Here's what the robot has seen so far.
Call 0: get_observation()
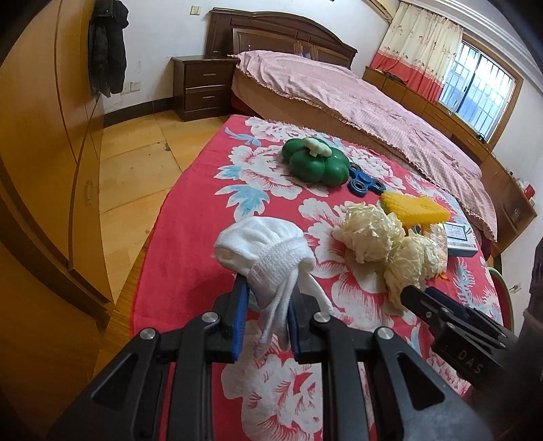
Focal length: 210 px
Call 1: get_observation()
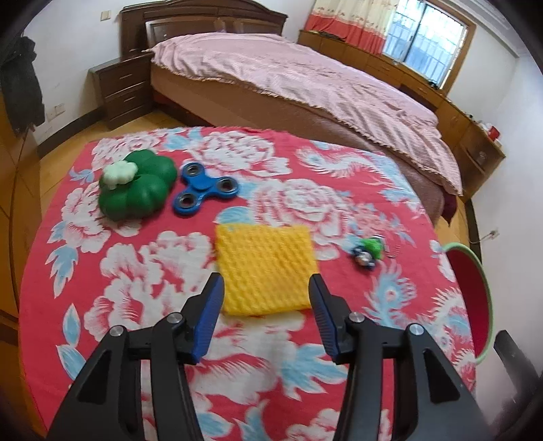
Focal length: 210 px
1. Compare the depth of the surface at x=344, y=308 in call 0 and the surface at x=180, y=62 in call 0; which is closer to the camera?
surface at x=344, y=308 in call 0
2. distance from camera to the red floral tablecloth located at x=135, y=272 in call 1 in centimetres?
14.9
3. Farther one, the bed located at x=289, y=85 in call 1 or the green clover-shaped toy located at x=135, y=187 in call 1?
bed
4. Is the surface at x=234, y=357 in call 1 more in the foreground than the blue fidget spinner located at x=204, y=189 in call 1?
yep
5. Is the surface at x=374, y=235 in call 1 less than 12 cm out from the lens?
nope
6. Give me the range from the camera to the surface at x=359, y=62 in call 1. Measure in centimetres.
200.1
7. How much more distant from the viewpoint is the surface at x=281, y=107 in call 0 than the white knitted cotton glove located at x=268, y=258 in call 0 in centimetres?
98.5
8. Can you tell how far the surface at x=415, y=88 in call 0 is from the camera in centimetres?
200.4
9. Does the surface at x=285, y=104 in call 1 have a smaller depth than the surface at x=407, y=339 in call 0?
nope
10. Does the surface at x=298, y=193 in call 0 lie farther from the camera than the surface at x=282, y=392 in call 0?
yep
